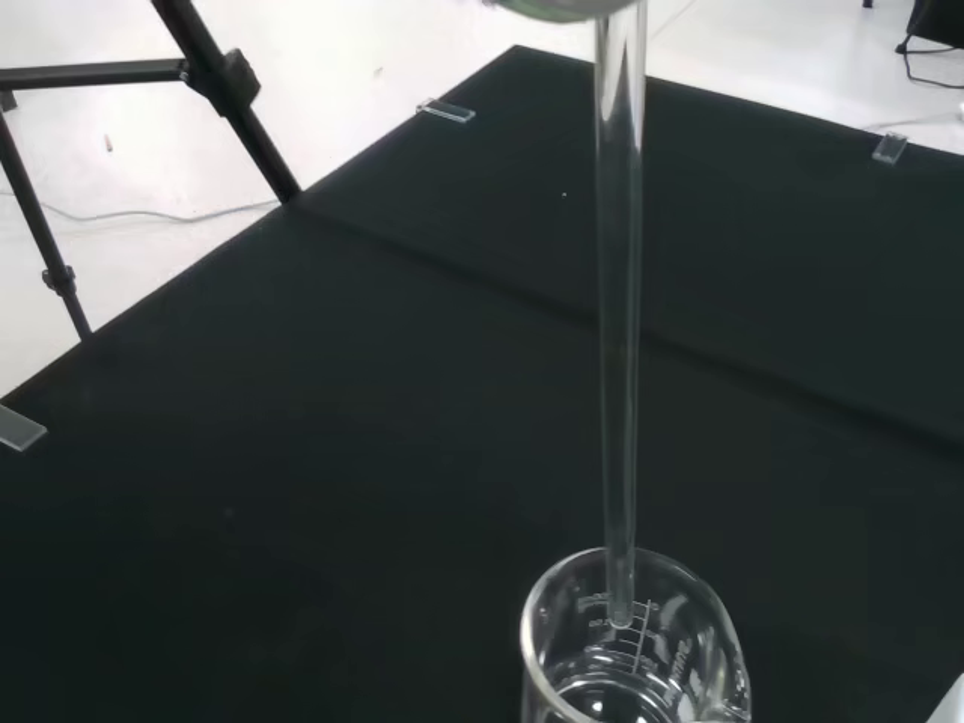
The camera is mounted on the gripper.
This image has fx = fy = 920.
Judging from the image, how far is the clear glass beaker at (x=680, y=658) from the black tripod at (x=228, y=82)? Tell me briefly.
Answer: The distance is about 0.487m.
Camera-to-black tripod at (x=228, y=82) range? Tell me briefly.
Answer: The depth is 0.628m.
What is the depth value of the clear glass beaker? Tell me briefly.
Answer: It's 0.326m away.
